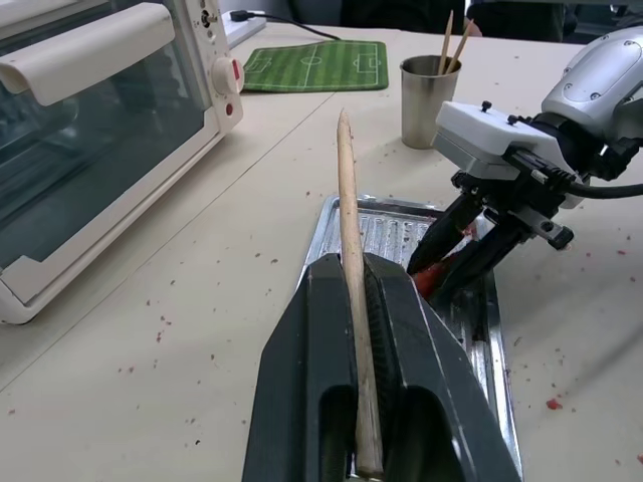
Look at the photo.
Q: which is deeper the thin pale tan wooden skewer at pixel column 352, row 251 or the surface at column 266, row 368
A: That would be the thin pale tan wooden skewer at pixel column 352, row 251.
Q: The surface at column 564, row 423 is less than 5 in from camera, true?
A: No
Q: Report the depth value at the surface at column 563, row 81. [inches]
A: Around 10.0 in.
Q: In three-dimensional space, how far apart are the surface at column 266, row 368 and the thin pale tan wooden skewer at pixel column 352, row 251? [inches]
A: Estimated: 1.5 in.
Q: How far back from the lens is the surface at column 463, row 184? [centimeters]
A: 25.5 cm from the camera.
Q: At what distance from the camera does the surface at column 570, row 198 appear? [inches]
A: The surface at column 570, row 198 sits about 9.4 in away.
